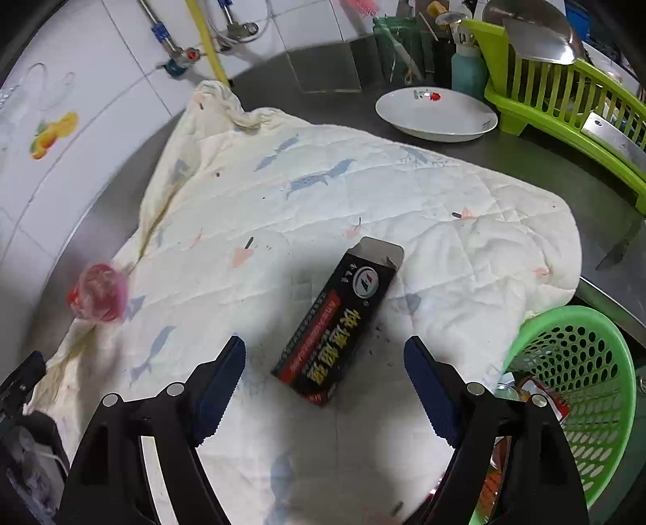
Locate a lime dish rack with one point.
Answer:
(565, 105)

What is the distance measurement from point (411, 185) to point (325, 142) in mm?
147

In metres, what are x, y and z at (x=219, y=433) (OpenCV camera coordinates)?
(-0.085, 0.132, 0.164)

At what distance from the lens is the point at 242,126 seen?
36.8 cm

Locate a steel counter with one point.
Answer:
(525, 158)

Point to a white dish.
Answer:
[436,111]

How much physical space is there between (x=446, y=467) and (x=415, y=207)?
0.221 meters

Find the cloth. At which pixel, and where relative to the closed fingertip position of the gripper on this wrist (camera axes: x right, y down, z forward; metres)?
[363, 194], offset (0.042, -0.119, 0.113)

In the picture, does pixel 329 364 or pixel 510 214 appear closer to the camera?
pixel 329 364

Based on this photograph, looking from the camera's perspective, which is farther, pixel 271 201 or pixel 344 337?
pixel 271 201

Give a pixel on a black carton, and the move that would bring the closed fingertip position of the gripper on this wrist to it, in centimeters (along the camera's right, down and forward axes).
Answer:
[337,323], offset (0.9, -0.4, 3.5)

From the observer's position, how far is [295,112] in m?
0.426

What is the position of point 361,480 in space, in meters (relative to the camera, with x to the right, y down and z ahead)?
(0.027, 0.140, 0.125)

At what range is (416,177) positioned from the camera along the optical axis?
235 mm

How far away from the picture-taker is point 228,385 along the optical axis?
9.1cm

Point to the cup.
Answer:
(99, 293)

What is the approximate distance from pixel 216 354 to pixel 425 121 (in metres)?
0.402

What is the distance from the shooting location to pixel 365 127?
33.0 cm

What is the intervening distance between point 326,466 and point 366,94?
0.570 m

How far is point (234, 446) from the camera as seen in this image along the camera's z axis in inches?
6.15

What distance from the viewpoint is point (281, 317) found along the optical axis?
0.661 ft

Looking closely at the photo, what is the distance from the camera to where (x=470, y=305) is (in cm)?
16.0

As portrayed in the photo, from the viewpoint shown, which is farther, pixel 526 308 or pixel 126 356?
pixel 126 356
